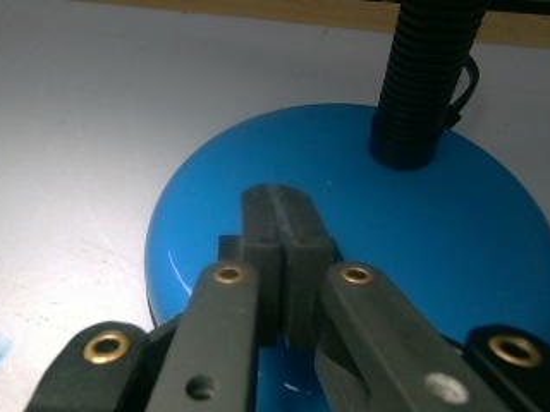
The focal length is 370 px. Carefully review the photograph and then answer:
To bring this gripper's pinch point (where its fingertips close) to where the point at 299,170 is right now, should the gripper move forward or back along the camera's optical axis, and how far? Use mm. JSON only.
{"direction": "forward", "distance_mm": 30}

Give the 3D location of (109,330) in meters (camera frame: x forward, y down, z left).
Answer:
(0.058, 0.020, 0.027)

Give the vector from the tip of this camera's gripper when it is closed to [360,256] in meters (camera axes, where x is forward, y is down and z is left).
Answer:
(0.005, 0.009, -0.027)

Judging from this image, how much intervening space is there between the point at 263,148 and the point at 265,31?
16.1 centimetres

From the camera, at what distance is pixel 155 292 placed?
0.119 metres

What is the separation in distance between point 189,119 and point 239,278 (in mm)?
158

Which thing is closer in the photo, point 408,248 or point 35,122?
point 408,248

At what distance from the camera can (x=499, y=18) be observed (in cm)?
29.9

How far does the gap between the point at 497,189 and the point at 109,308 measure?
0.477ft

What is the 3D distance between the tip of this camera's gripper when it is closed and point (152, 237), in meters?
0.046

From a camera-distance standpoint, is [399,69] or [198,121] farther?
[198,121]

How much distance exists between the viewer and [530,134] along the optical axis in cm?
19.1

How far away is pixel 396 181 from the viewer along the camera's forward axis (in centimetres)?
13.9

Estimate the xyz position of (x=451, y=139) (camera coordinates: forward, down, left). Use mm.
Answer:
(153, -26, -69)

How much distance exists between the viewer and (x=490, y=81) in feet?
0.728

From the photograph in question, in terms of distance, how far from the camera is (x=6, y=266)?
0.147 meters

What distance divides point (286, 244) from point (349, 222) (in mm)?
52

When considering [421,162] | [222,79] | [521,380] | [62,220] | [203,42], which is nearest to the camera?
[521,380]

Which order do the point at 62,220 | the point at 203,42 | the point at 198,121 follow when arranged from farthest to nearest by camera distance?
the point at 203,42 → the point at 198,121 → the point at 62,220

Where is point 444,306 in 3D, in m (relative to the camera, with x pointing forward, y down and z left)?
(0.108, 0.028, -0.047)

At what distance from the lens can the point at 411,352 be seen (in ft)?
0.177

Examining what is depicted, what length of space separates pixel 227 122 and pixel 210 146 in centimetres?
5.5

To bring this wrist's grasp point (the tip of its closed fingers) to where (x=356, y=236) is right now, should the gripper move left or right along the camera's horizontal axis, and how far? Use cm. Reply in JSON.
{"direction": "right", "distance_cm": 2.7}

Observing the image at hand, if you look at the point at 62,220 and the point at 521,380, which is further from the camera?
the point at 62,220

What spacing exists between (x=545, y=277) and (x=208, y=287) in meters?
0.102

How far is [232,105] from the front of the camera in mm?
215

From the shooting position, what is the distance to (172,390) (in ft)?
0.151
